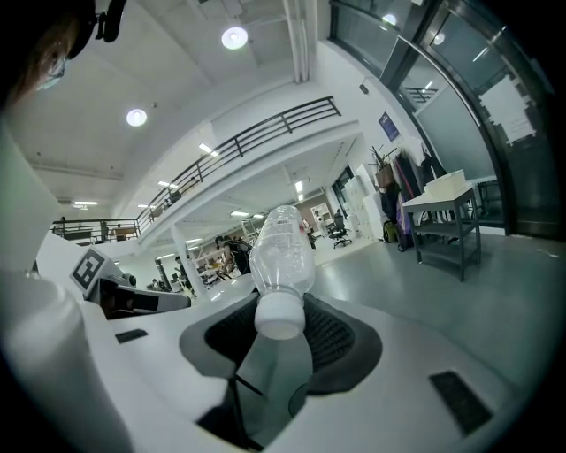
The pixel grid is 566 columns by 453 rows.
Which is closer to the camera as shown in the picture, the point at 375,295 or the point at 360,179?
the point at 375,295

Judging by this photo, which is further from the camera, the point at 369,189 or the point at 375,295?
the point at 369,189

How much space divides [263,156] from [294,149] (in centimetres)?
63.4

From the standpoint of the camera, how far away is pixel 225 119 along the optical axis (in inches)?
115.17

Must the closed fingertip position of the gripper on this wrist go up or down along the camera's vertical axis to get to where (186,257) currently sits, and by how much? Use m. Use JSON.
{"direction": "down", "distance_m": 0.674}

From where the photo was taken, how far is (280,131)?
8.733 ft

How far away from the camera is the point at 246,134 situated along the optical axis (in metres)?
2.794

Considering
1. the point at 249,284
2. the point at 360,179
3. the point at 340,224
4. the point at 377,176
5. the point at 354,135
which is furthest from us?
the point at 340,224

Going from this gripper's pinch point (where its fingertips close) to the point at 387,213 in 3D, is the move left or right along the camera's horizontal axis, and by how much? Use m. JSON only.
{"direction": "right", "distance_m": 1.747}

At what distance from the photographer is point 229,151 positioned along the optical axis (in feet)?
9.537

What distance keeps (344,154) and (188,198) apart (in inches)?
171.36

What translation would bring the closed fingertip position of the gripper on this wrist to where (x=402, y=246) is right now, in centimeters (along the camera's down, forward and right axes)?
(20.1, 153.0, 185.9)

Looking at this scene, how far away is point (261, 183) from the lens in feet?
12.376

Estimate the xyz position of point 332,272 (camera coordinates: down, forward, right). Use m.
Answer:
(0.750, 2.237, 0.886)

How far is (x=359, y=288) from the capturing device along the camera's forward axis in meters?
1.408

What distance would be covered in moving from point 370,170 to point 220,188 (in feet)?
10.700

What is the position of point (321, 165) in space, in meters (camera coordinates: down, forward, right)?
(-2.194, 4.231, 1.346)

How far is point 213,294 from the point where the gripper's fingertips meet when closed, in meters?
1.140

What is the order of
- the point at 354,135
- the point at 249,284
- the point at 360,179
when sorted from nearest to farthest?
the point at 249,284, the point at 354,135, the point at 360,179

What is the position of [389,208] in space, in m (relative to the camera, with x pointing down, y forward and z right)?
(-0.344, 1.789, 1.715)

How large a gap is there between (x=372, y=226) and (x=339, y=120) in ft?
7.991

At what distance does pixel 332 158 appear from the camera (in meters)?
3.884

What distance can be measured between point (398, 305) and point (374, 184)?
2322 mm

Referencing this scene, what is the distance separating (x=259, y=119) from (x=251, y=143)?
770 mm

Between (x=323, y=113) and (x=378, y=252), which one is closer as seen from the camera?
(x=378, y=252)

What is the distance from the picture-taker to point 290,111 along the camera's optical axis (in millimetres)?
2550

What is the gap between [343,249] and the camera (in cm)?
386.3
